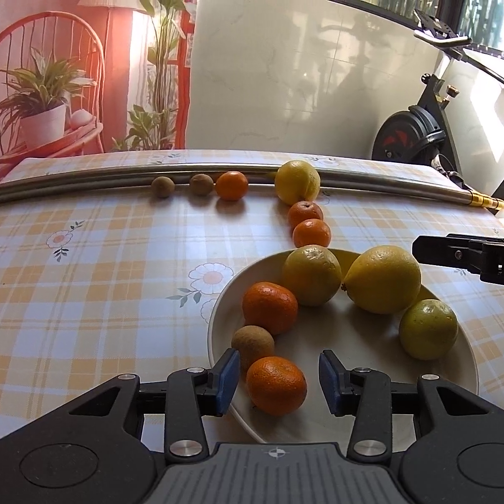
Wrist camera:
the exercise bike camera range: 1.136 m
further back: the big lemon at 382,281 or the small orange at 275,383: the big lemon
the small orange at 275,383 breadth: 0.032 m
